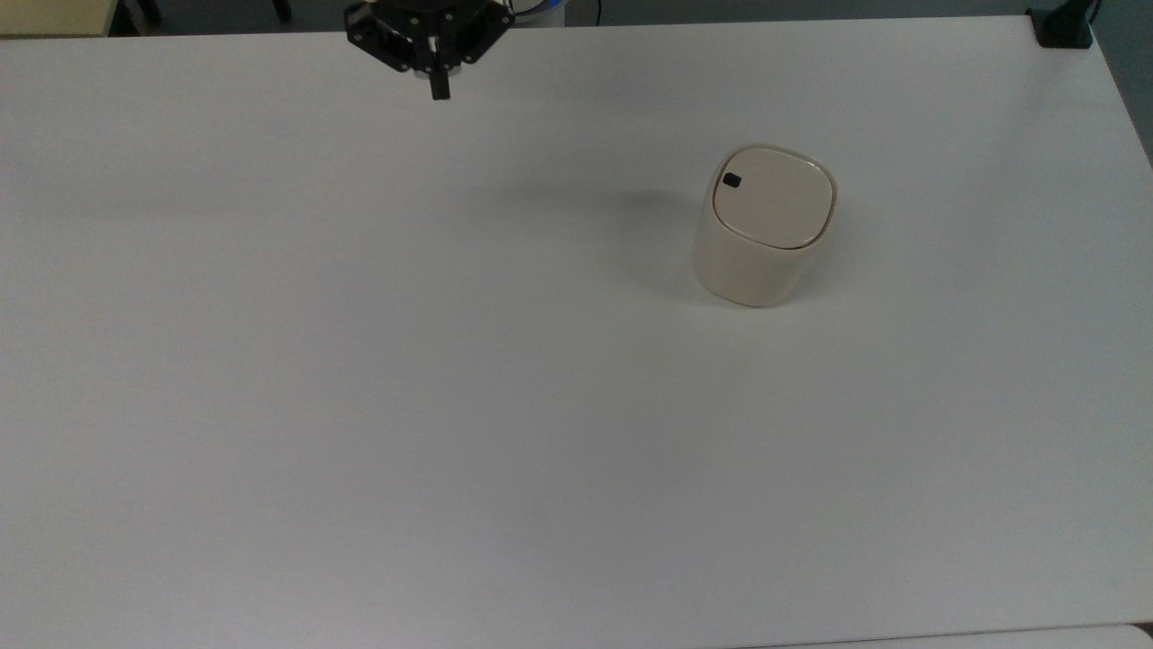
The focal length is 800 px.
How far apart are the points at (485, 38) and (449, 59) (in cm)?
3.6
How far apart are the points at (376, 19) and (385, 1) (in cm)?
2.5
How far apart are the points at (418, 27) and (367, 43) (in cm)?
4.5
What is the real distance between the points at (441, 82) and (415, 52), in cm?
4.8
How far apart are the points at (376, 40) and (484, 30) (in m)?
0.082
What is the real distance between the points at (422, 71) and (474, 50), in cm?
4.6
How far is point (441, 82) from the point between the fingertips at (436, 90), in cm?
2.5
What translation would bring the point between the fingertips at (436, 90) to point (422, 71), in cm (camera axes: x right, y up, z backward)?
-0.4, 0.3, 4.1
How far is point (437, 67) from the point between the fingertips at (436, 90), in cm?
4.5
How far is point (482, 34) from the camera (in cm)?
62.2
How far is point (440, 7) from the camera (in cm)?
55.7
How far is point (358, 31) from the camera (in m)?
0.596
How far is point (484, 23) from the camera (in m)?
0.614
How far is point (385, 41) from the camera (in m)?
0.617
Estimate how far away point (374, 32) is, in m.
0.601
